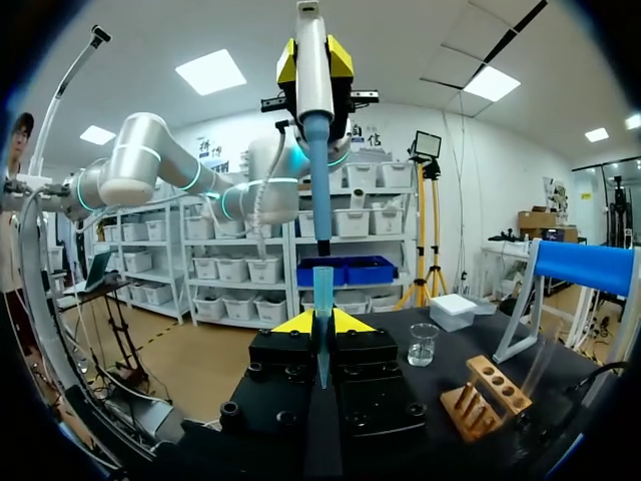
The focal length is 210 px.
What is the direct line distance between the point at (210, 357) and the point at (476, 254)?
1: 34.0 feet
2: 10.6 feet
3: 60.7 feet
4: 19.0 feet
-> 2
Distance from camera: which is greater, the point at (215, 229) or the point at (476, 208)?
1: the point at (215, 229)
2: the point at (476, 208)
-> 2
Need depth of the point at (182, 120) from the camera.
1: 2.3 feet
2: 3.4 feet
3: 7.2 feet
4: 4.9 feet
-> 3
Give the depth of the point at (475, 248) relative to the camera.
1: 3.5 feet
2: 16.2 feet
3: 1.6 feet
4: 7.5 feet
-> 4
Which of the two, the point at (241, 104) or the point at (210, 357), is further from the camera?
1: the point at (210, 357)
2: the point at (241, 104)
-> 2
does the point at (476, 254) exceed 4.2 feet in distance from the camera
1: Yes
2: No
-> 1
